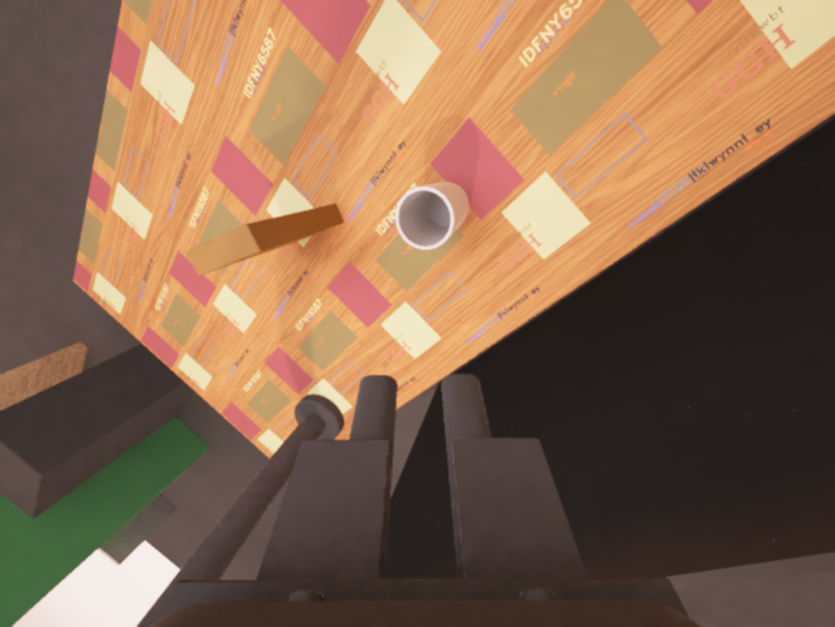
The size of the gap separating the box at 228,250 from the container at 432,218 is 10.6 cm.
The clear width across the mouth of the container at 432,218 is 4.8 cm.
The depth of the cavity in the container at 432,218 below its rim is 8.6 cm.
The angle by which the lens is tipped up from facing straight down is 31 deg.
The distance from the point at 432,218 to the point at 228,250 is 20.7 cm.
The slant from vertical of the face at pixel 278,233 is 0 deg.
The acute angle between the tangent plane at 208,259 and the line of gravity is 90 deg.
